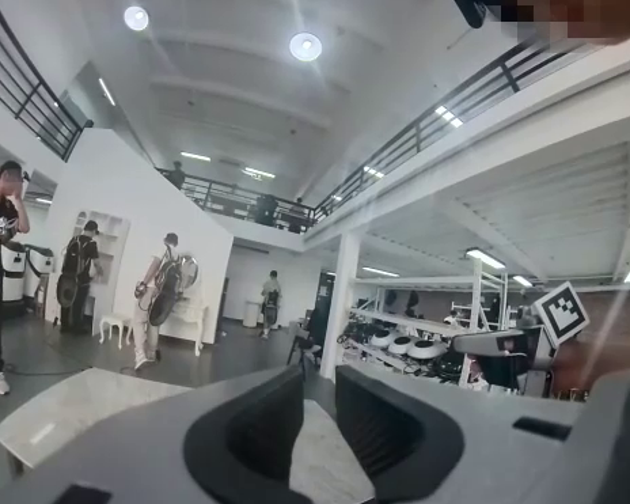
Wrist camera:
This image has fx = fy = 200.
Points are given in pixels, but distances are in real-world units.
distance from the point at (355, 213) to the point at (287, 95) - 408.4 cm
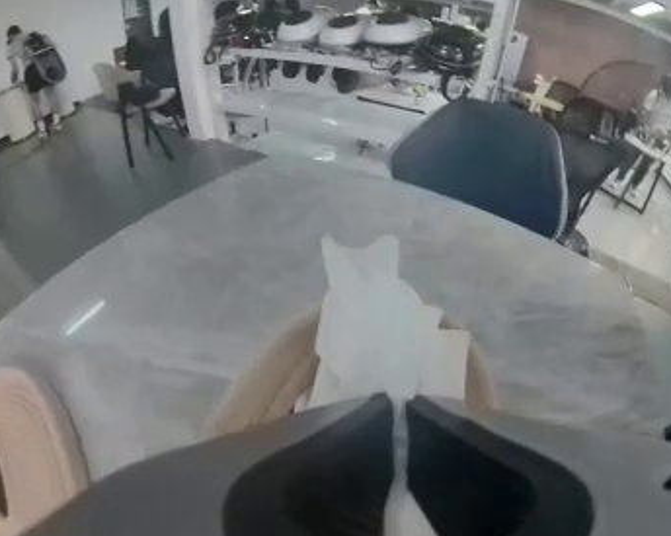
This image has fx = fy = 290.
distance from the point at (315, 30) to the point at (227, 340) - 190.1 cm
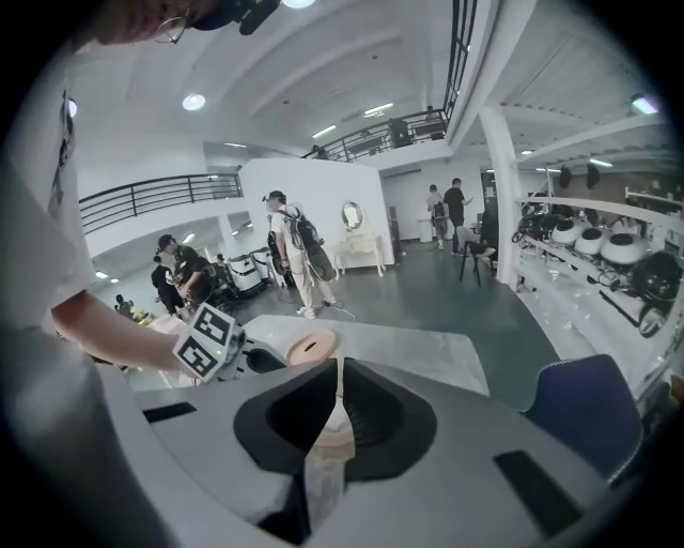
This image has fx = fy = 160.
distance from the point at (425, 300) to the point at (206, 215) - 499.1 cm
